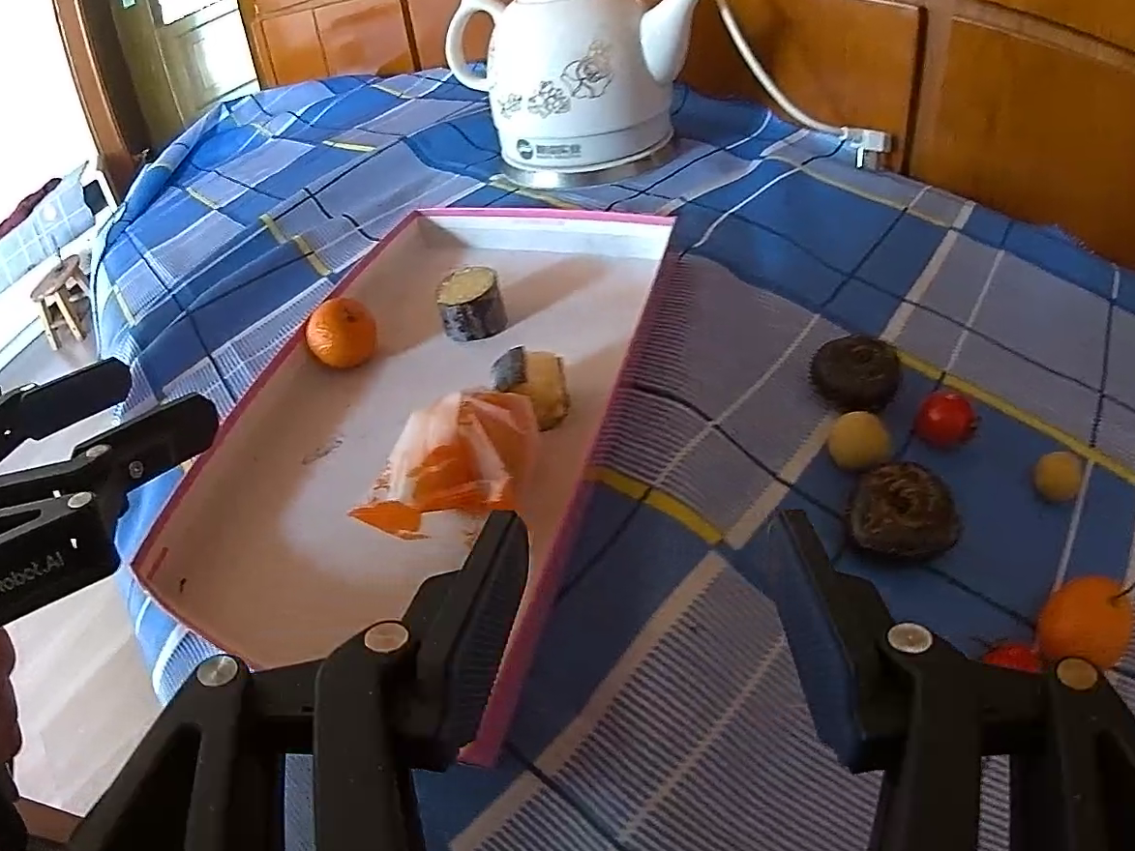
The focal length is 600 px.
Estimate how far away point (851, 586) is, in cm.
9.3
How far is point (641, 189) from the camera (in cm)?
44.1
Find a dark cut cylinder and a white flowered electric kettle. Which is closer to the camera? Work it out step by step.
Dark cut cylinder: pixel (471, 301), depth: about 30.2 cm
White flowered electric kettle: pixel (578, 76), depth: about 39.3 cm
Depths: 30.2 < 39.3
Closer: dark cut cylinder
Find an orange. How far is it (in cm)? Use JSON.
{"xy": [1086, 623], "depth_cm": 15.8}
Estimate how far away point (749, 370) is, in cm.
29.5
